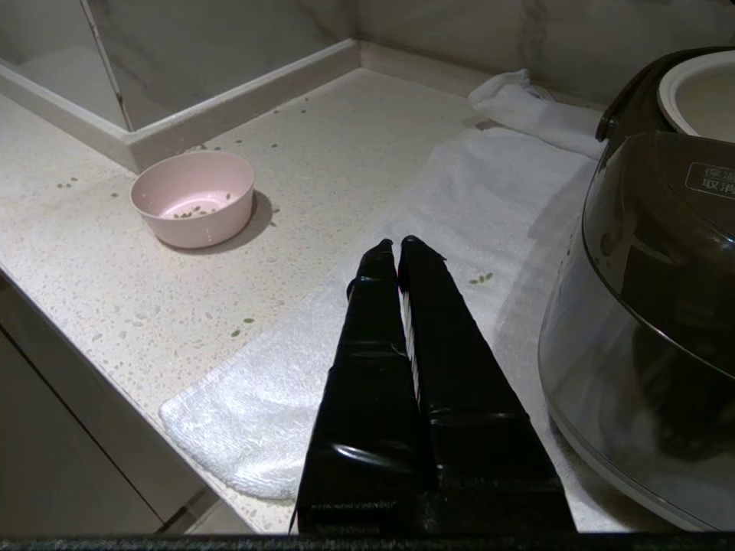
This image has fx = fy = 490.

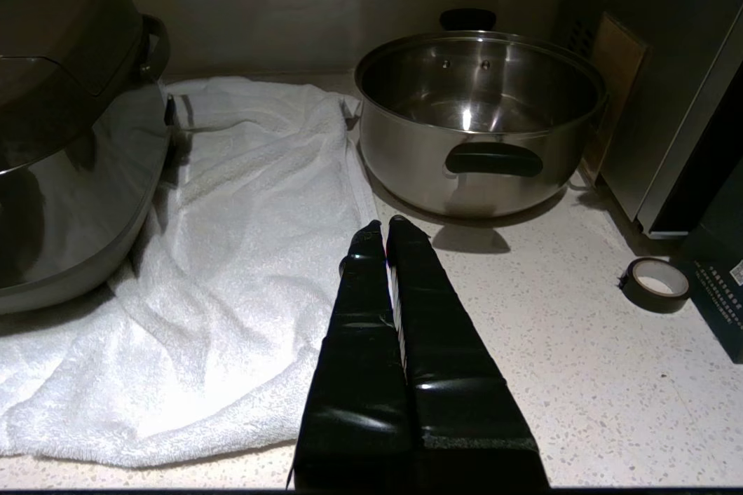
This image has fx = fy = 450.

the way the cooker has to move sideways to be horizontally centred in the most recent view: right.
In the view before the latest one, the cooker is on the right.
